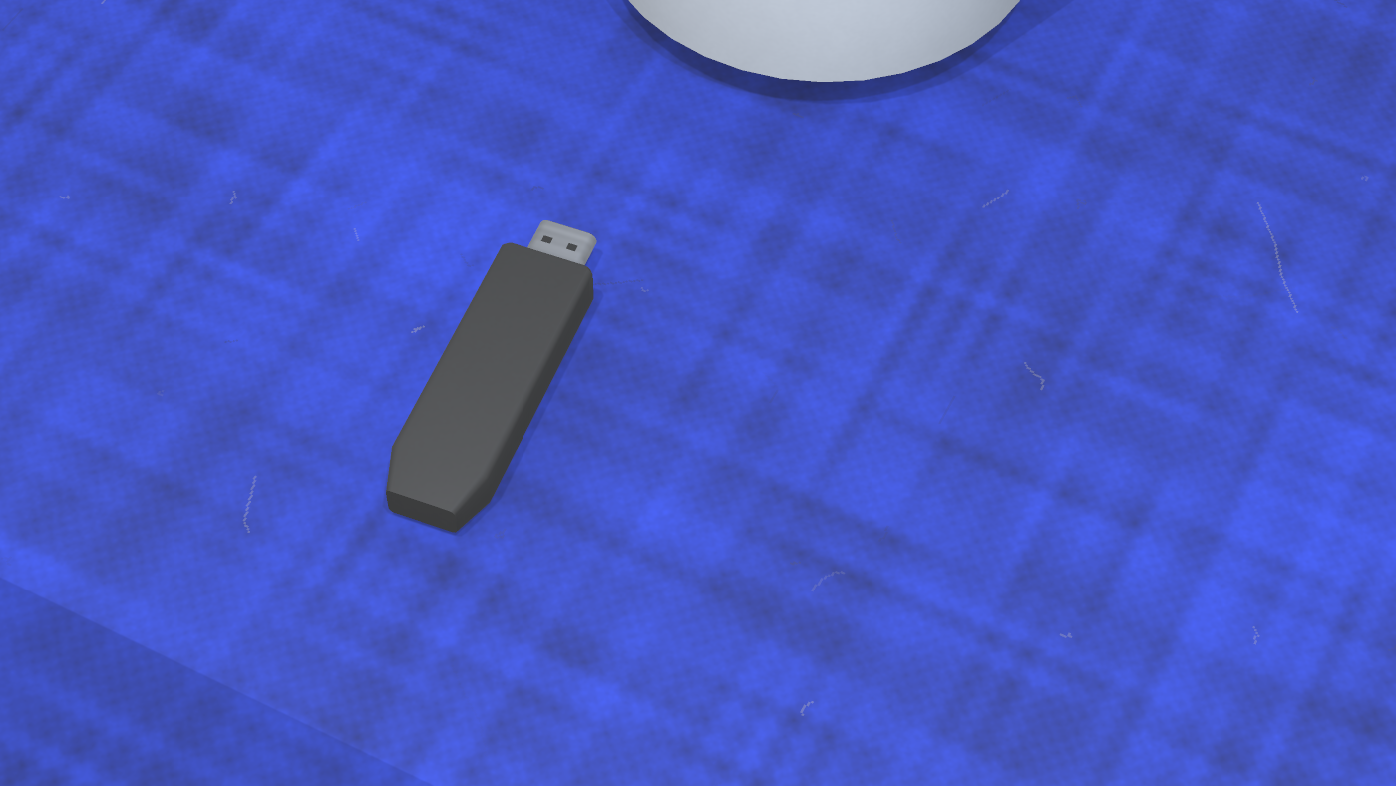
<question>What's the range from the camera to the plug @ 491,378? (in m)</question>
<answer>~0.31 meters.</answer>
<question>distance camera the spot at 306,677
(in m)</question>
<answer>~0.30 meters.</answer>
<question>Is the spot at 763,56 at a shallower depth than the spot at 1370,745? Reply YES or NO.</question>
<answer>NO.</answer>
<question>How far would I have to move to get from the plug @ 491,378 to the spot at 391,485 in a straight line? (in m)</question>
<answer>~0.02 meters.</answer>
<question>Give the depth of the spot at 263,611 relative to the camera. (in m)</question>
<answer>~0.30 meters.</answer>
